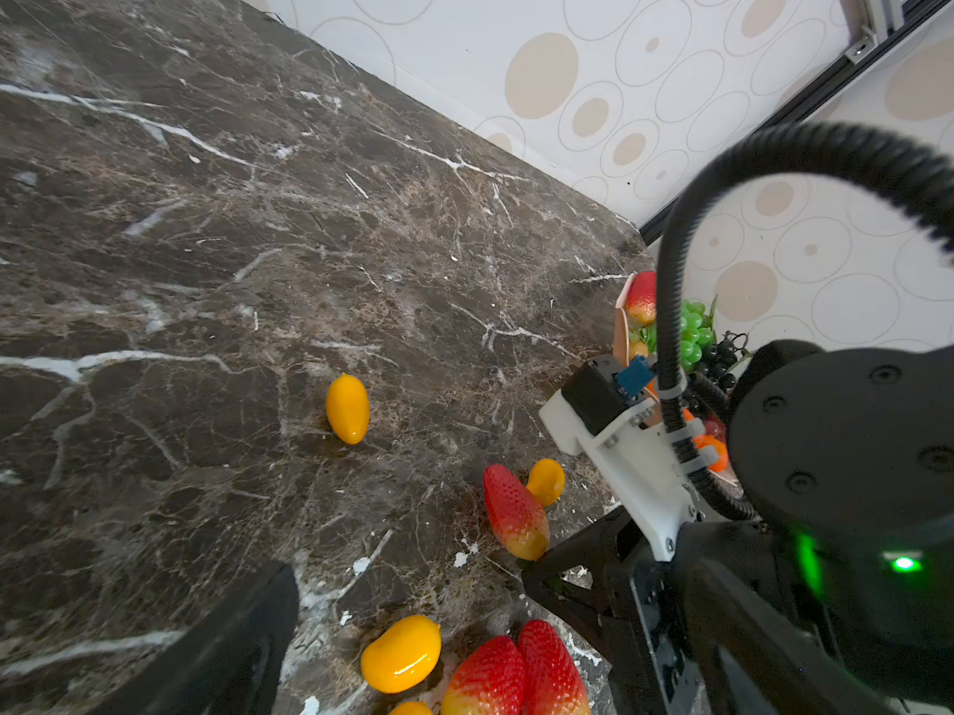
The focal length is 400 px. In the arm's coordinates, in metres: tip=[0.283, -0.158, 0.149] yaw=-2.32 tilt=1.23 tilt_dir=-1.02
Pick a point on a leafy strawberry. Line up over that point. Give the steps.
Leafy strawberry: pixel (485, 686)
Where the gripper would land: (299, 643)
Offset right in the picture ≈ 0.085 m
Offset up in the picture ≈ -0.015 m
Picture right, in the arm's axes = (cos(yaw), sin(yaw)) = (cos(-2.32), sin(-2.32)) = (-0.681, -0.732)
Picture up, in the arm's axes = (-sin(yaw), cos(yaw)) = (0.732, -0.681)
Move = offset right × picture right + offset up × picture up = 0.085 × (-0.681, -0.732) + (-0.015) × (0.732, -0.681) = (-0.069, -0.052) m
Target = tip + move = (0.283, -0.158) + (-0.069, -0.052) = (0.214, -0.210) m
Length of the move = √((-0.069)² + (-0.052)²) = 0.086 m
Lined up to begin with (within 0.02 m)? 0.086 ≥ 0.02, so no
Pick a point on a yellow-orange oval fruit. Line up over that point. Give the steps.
Yellow-orange oval fruit: pixel (397, 661)
Where the gripper would land: (299, 643)
Offset right in the picture ≈ 0.042 m
Offset up in the picture ≈ -0.006 m
Picture right, in the arm's axes = (cos(yaw), sin(yaw)) = (cos(-2.32), sin(-2.32)) = (-0.681, -0.732)
Picture up, in the arm's axes = (-sin(yaw), cos(yaw)) = (0.732, -0.681)
Move = offset right × picture right + offset up × picture up = 0.042 × (-0.681, -0.732) + (-0.006) × (0.732, -0.681) = (-0.033, -0.027) m
Target = tip + move = (0.283, -0.158) + (-0.033, -0.027) = (0.250, -0.185) m
Length of the move = √((-0.033)² + (-0.027)²) = 0.043 m
Lined up to begin with (within 0.02 m)? 0.043 ≥ 0.02, so no
